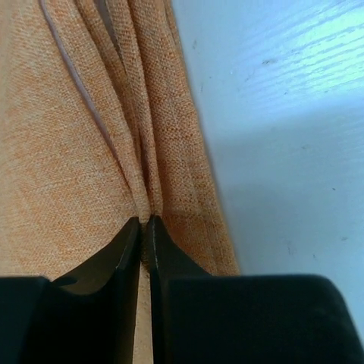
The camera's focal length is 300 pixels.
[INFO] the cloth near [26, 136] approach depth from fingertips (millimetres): 57
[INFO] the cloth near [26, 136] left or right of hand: left
